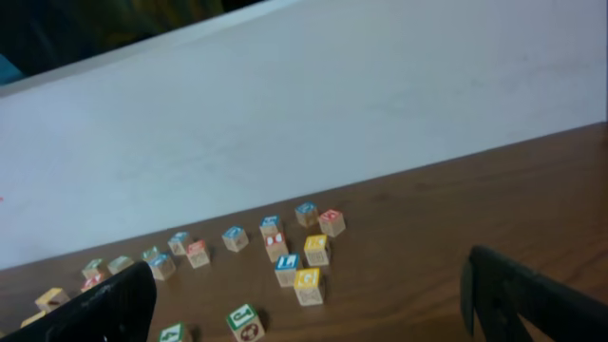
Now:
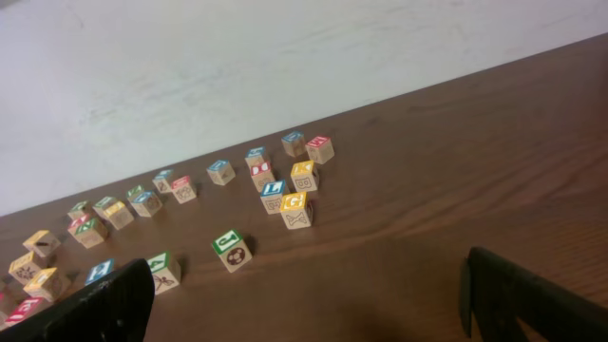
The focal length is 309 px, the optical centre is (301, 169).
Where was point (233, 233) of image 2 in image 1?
[247, 307]
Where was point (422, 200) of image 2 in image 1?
[431, 284]
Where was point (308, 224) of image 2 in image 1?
[320, 301]
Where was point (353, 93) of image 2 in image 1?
[363, 167]
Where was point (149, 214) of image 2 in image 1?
[163, 277]
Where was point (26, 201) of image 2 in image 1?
[40, 253]
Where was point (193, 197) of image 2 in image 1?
[206, 262]
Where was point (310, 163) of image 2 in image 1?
[323, 238]
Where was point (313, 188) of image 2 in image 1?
[325, 262]
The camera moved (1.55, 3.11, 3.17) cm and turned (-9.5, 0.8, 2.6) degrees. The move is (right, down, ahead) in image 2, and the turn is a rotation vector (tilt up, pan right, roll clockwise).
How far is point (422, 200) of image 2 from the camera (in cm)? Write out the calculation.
Match in image 1: (431, 284)
Lens distortion: small
Corrected for the turn = (431, 284) rotated by (9.5, -0.8, -2.6) degrees = (424, 223)
Parallax in y = 223 − 200 = 23 px
Pixels from centre = 223 − 169 = 54 px
Depth = (focal length × move down − pixels from centre × move ahead) ÷ parallax = (309 × 3.11 − 54 × 3.17) ÷ 23 = (960.99 − 171.18) ÷ 23 = 789.81 ÷ 23 = 34.3 cm
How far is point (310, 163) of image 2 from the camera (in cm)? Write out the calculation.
Match in image 1: (323, 238)
Lens distortion: small
Corrected for the turn = (323, 238) rotated by (9.5, -0.8, -2.6) degrees = (320, 185)
Parallax in y = 185 − 163 = 22 px
Pixels from centre = 185 − 169 = 16 px
Depth = (focal length × move down − pixels from centre × move ahead) ÷ parallax = (309 × 3.11 − 16 × 3.17) ÷ 22 = (960.99 − 50.72) ÷ 22 = 910.27 ÷ 22 = 41.4 cm
